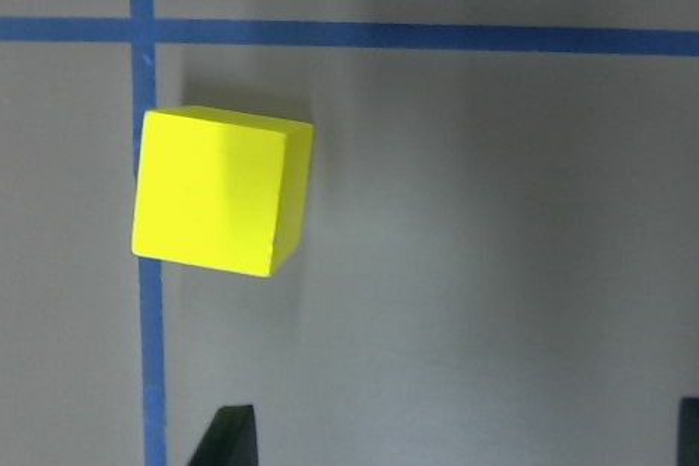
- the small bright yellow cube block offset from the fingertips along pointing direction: 3.2 inches
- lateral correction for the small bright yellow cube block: Left
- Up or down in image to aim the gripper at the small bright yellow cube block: Up
